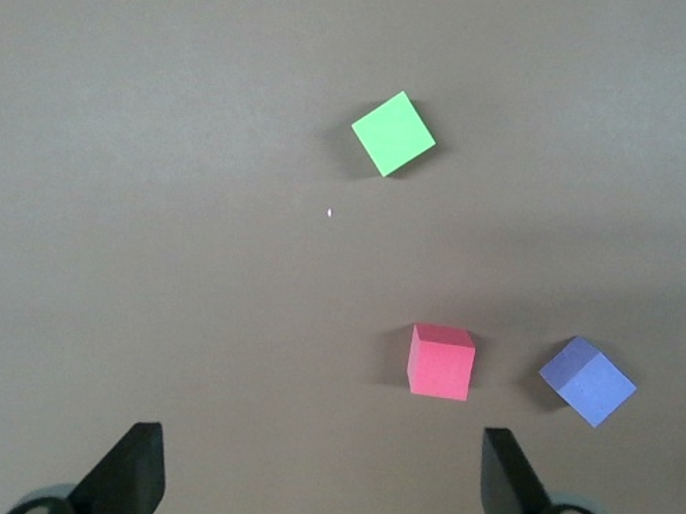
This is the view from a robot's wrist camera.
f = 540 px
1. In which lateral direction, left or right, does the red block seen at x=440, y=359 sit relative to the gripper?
right
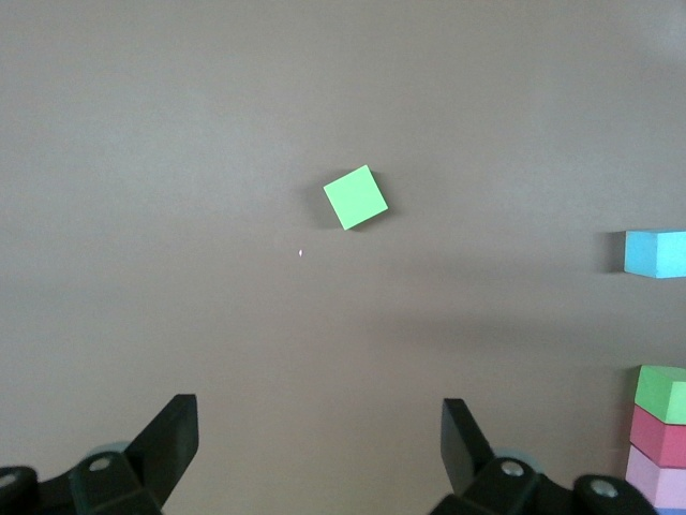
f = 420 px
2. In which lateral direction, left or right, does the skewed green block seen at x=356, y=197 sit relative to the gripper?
right
